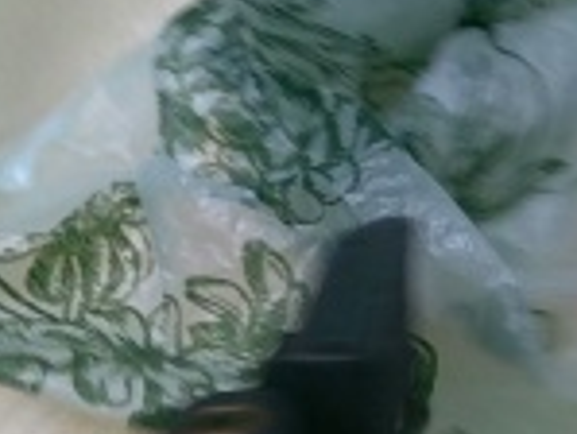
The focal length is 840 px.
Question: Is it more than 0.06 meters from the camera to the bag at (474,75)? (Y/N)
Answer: Y

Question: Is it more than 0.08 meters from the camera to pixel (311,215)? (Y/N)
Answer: Y

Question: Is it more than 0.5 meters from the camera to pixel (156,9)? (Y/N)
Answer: N

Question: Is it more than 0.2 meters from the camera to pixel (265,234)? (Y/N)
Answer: N

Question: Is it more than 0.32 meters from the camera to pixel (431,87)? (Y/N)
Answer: N

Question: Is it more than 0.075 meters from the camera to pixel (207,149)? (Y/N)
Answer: Y

